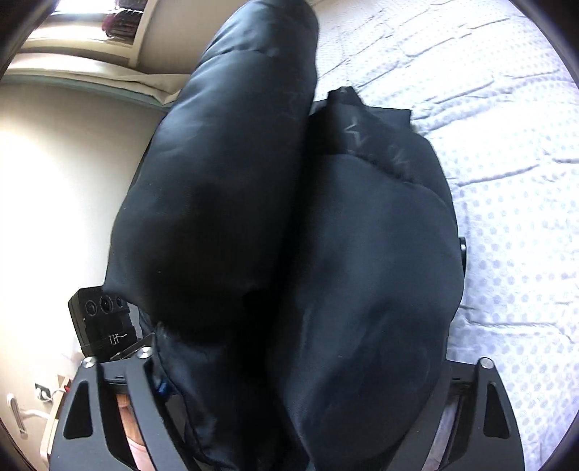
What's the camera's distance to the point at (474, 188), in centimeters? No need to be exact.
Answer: About 8 cm.
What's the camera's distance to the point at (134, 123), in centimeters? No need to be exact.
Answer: About 89 cm.
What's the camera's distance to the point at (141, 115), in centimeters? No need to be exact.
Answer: About 91 cm.
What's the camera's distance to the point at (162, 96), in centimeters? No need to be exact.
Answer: About 76 cm.
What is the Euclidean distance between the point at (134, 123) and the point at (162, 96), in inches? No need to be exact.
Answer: Somewhere around 11 in.
